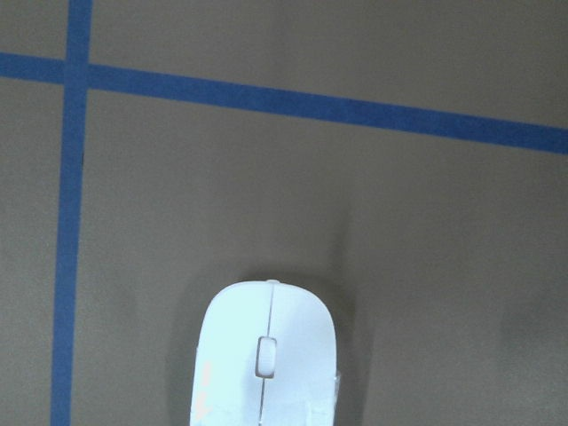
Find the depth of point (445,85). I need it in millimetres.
Point (445,85) sits about 170 millimetres away.

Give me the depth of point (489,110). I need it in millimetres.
Point (489,110) sits about 170 millimetres away.

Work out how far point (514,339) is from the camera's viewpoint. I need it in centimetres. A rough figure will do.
Maybe 18 centimetres.

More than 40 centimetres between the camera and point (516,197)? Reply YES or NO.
NO

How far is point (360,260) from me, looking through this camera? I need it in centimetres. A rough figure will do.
Looks like 18 centimetres.

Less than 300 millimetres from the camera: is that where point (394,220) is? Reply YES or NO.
YES

